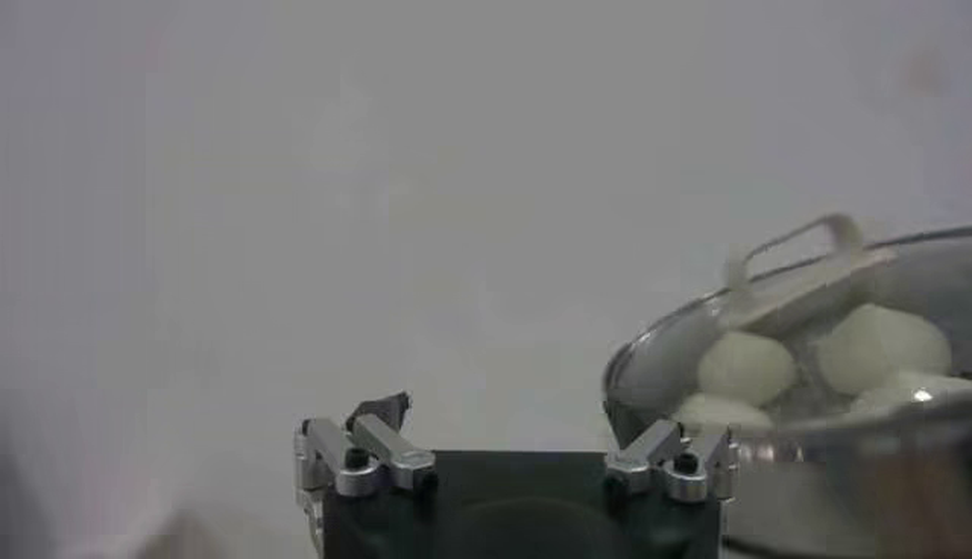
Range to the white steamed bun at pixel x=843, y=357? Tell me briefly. Roughly 395 mm.
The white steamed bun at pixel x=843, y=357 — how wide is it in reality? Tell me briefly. Maybe 57 mm.
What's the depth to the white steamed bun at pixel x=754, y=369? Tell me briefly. 402 mm, roughly.
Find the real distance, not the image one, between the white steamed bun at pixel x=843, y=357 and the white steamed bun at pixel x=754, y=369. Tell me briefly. approx 70 mm
